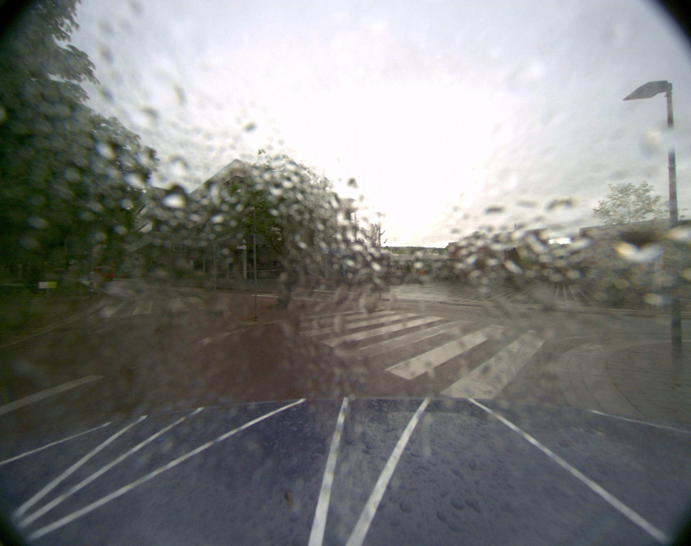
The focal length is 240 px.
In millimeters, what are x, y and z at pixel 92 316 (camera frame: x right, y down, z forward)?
(-9401, 1513, 8972)

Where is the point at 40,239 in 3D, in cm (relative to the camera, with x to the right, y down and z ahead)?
(-1543, -181, 1220)

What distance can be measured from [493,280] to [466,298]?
42941 mm

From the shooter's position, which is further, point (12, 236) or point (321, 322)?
point (12, 236)

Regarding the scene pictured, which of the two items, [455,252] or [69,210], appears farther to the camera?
[455,252]

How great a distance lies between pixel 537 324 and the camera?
9.35 m

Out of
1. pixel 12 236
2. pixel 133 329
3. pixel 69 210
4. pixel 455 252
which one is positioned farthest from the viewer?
pixel 455 252

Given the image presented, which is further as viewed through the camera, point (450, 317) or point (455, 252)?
point (455, 252)

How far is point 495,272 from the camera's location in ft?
206

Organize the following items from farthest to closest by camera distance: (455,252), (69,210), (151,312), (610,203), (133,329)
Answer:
1. (455,252)
2. (610,203)
3. (69,210)
4. (151,312)
5. (133,329)

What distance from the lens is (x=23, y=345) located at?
5.59 meters

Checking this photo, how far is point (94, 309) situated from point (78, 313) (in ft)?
3.55

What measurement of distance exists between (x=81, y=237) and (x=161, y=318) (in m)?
12.2

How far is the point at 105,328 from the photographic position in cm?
730

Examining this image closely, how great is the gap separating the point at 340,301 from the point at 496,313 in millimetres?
8333

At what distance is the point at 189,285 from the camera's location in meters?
25.9

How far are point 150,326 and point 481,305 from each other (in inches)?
644

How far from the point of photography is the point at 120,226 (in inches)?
605

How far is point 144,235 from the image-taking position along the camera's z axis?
1671 inches

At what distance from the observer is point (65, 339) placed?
614 centimetres

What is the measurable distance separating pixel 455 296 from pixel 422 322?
1237 cm

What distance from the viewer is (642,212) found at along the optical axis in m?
14.0

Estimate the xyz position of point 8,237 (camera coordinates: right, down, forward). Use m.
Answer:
(-16.55, -1.85, 11.87)
